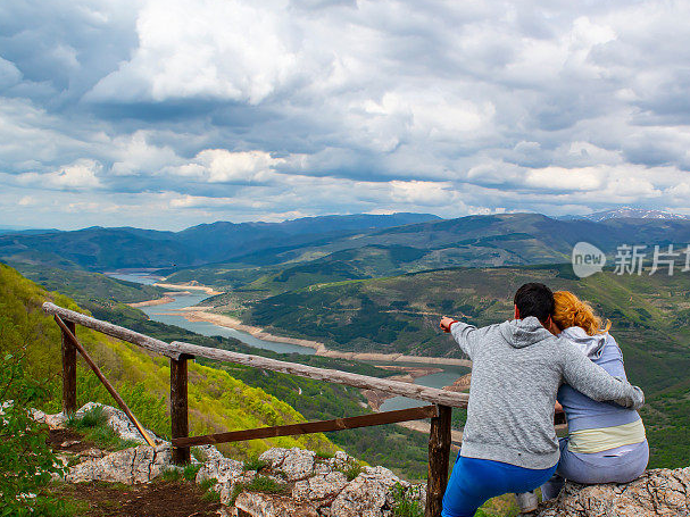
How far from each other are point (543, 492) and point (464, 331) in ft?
5.18

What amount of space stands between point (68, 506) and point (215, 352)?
202cm

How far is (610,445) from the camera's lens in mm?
3761

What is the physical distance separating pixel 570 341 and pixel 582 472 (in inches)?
44.4

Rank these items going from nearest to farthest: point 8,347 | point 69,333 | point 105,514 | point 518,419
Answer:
point 518,419
point 105,514
point 69,333
point 8,347

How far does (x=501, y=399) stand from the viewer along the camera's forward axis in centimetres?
362

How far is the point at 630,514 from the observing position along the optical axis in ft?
12.5

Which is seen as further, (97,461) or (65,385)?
(65,385)

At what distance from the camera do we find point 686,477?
4.03m

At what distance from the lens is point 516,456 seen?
3.54m

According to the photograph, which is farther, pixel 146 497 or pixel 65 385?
pixel 65 385

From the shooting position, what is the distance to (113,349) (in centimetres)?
2089

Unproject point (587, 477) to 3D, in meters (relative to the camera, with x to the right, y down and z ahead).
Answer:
(1.96, 1.78, 3.93)

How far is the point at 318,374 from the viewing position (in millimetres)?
5243

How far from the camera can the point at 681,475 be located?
13.4ft

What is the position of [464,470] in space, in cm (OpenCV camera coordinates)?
(92, 162, 375)

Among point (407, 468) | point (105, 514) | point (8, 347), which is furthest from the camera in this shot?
point (407, 468)

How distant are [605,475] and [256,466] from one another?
175 inches

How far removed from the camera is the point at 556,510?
13.6ft

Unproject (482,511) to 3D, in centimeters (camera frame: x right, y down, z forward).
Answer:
(168, 309, 598)

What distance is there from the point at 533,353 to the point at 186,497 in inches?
182

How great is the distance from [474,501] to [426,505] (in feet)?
3.42

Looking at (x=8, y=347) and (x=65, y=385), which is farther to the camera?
(x=8, y=347)
